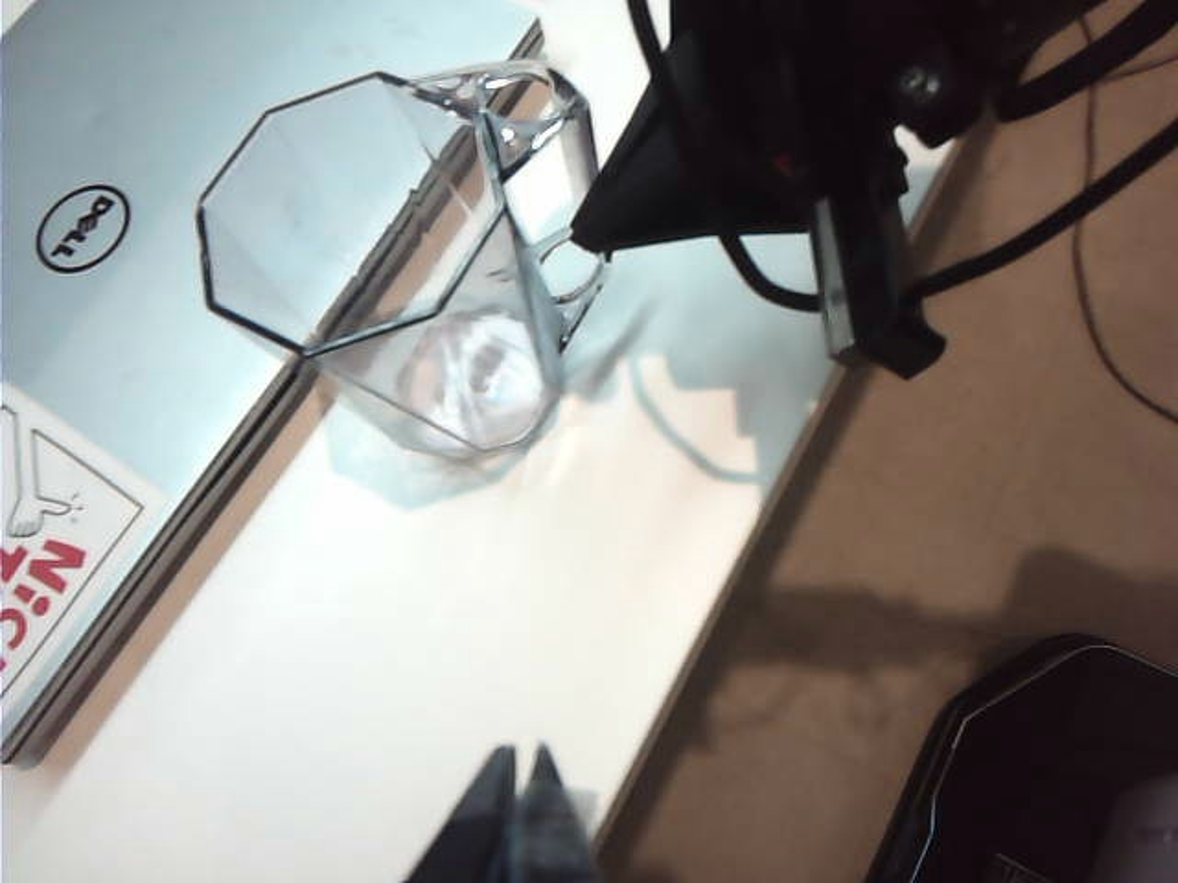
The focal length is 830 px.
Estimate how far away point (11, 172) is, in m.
0.340
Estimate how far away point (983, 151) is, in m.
1.097
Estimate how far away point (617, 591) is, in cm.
26.3
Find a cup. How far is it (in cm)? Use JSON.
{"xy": [381, 225], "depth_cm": 28.8}
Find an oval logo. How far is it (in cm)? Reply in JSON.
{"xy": [83, 229], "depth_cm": 32.3}
